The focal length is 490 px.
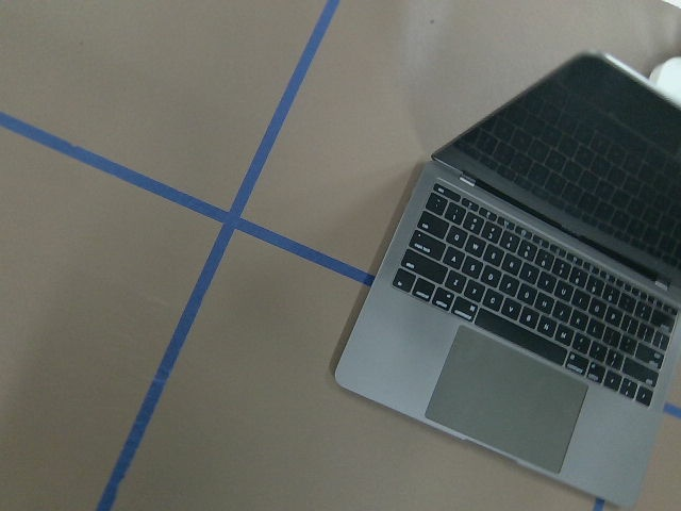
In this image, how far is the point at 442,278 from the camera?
16.96 inches

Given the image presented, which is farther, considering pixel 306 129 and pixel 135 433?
pixel 306 129

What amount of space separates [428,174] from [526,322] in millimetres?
159

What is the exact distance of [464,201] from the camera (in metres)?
0.443

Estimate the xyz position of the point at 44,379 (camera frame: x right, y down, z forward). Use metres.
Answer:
(-0.221, 0.091, 0.367)

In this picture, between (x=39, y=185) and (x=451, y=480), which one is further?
(x=451, y=480)

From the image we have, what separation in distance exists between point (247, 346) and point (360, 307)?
9.9 cm

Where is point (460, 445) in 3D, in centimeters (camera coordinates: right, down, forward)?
(10.3, 16.2, 42.6)

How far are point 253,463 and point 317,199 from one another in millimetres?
221

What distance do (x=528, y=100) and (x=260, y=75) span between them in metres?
0.229

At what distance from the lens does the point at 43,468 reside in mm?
361

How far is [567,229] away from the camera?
1.493 ft

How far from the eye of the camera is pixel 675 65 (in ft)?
1.634

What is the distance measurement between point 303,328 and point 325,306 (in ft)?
0.084

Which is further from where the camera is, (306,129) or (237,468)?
(306,129)

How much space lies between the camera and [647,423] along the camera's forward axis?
18.07 inches

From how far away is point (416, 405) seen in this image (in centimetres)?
41.6

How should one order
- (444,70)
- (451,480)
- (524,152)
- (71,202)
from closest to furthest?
(524,152) < (71,202) < (451,480) < (444,70)

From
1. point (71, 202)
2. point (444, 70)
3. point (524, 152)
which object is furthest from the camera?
point (444, 70)

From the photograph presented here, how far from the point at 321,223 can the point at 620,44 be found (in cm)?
36.6

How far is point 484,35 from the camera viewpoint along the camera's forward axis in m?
0.471

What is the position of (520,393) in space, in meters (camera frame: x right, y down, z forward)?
(0.159, 0.120, 0.435)

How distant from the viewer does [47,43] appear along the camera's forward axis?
1.284 ft
